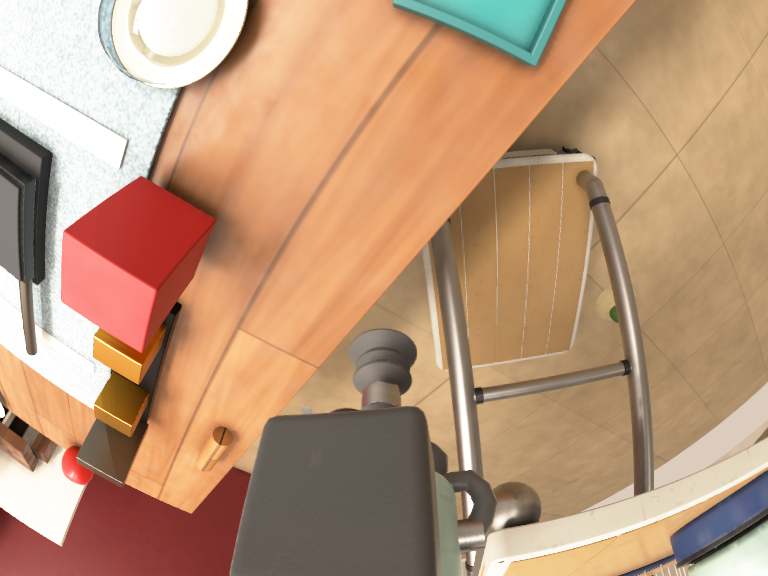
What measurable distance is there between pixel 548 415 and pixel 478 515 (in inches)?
75.40

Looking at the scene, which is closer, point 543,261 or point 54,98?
point 54,98

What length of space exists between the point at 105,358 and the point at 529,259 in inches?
40.05

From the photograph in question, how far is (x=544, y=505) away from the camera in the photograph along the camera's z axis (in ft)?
8.163

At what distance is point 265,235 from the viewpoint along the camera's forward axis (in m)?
0.306

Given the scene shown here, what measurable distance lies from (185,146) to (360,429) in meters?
0.289

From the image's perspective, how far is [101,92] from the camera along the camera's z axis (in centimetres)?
21.6

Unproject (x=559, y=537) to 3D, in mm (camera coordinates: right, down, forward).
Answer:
(125, 178, 202)

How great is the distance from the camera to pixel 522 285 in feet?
3.501

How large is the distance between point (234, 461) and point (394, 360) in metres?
0.569

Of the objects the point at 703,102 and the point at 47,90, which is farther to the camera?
the point at 703,102

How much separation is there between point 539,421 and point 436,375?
0.712 m

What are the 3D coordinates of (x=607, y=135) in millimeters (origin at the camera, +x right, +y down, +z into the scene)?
(678, -463, 915)

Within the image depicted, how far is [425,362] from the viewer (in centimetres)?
146.0

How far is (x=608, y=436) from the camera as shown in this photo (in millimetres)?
1874

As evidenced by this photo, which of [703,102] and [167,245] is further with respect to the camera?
[703,102]

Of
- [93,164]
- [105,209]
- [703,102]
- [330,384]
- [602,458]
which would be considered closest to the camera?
[105,209]

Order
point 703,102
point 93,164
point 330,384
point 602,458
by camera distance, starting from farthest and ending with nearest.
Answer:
point 602,458, point 330,384, point 703,102, point 93,164

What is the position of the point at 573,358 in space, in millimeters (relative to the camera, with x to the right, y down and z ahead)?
(829, 308, 1454)

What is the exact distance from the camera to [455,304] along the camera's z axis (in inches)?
30.65

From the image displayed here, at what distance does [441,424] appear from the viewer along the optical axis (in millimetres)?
1718

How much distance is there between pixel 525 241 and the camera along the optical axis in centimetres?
98.1

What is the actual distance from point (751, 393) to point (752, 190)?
6.579ft
